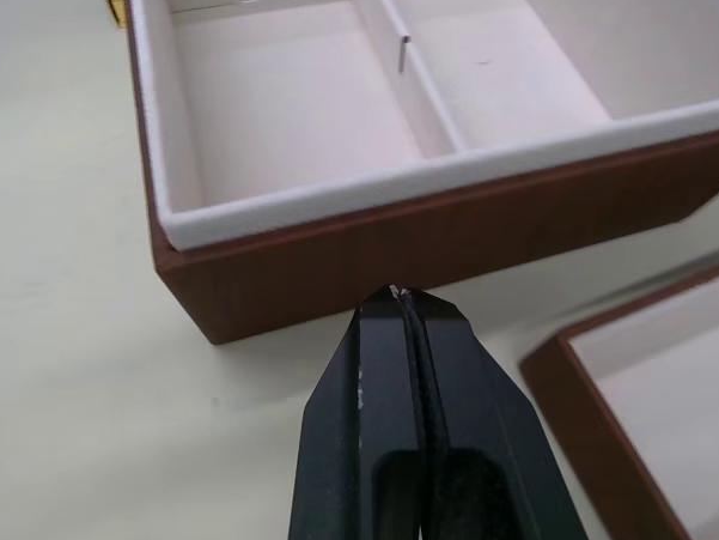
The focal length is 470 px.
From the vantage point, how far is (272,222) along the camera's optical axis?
9.5cm

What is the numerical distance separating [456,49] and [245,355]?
145mm

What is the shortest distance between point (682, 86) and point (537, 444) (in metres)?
0.154

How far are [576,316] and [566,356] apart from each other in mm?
33

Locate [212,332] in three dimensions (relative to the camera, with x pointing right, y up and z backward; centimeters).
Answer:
(-3.9, -1.7, -12.6)

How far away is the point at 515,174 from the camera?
0.108 meters

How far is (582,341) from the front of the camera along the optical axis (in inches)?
5.35

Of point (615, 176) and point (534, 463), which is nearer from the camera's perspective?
point (534, 463)

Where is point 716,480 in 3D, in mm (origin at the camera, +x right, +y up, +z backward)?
(93, -55, -122)

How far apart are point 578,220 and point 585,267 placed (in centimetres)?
2.6

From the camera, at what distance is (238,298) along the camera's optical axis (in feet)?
0.372

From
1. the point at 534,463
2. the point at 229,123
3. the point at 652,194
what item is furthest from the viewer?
the point at 229,123

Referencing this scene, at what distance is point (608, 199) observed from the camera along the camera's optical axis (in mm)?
128

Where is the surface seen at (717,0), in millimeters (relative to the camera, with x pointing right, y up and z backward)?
(111, 84, -142)

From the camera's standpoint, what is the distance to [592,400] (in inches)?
4.42

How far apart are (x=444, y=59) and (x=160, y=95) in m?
0.116

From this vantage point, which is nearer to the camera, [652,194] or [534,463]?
[534,463]

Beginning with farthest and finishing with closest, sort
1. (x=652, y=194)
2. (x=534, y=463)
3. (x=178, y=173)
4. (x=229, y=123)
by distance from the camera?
(x=229, y=123)
(x=652, y=194)
(x=178, y=173)
(x=534, y=463)

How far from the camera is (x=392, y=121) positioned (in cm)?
16.7

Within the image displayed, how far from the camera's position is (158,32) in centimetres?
13.8

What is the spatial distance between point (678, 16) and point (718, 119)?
63mm

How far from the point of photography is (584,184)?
0.117 meters
